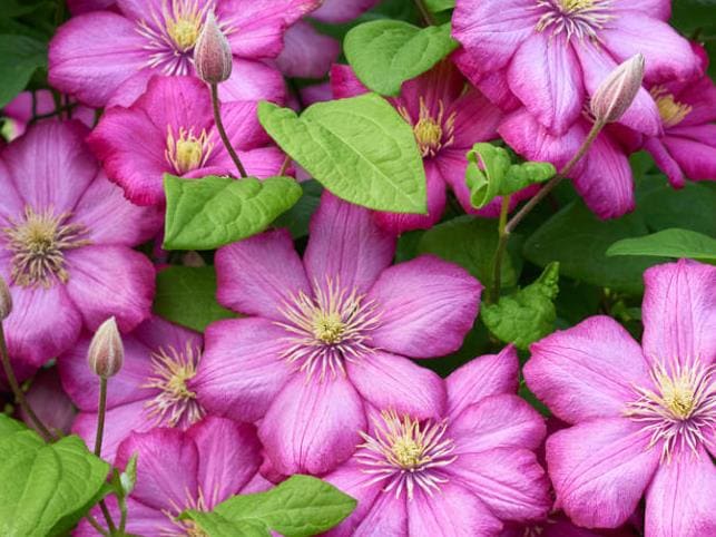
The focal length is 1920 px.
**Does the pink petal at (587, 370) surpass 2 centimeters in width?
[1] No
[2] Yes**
2

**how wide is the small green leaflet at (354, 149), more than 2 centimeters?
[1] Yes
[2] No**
1

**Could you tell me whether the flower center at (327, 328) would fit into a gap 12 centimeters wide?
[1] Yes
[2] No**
1

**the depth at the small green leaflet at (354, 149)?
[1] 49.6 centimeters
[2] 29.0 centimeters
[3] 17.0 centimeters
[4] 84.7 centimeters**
4

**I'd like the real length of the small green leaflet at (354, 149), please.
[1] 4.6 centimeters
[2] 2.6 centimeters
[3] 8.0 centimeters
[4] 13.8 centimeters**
3

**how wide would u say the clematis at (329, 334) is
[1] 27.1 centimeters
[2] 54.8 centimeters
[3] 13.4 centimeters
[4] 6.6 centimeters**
3

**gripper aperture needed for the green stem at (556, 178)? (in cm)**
0.3 centimeters

